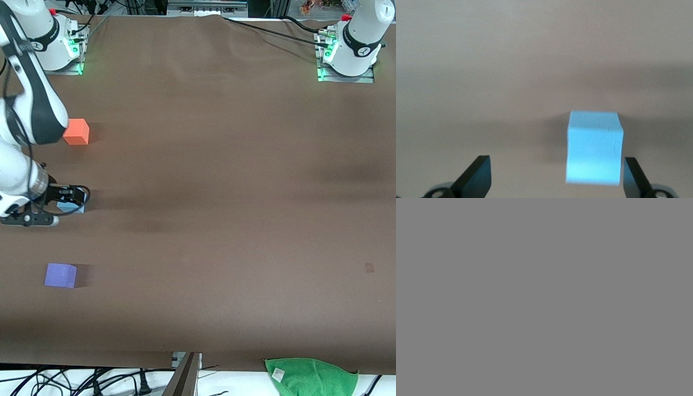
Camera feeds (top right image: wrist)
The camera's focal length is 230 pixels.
Prompt: How far are you from the blue block @ (595, 146)? Measure from the fingertips. A rough figure will do.
Response: It's 3 inches.

